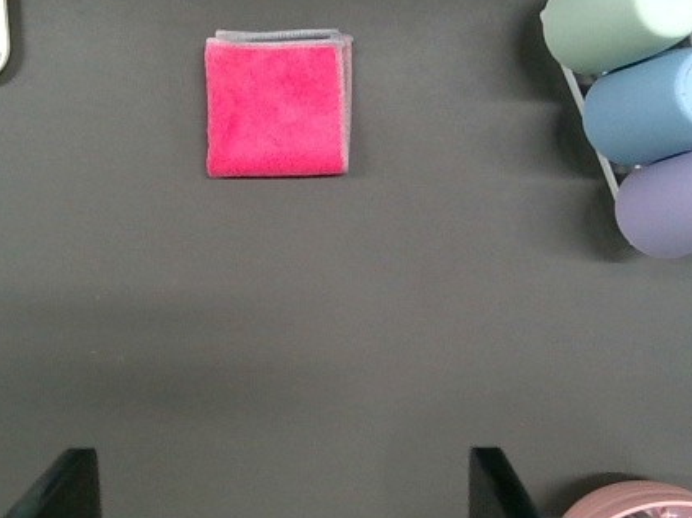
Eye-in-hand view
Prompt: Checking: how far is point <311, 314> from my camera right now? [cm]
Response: 58.1 centimetres

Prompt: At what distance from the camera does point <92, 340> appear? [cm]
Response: 58.3 centimetres

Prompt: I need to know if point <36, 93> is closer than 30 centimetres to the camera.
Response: no

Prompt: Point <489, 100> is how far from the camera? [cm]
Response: 54.8 centimetres

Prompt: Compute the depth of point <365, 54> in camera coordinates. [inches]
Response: 21.2 inches

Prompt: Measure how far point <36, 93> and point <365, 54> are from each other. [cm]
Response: 29.0 centimetres

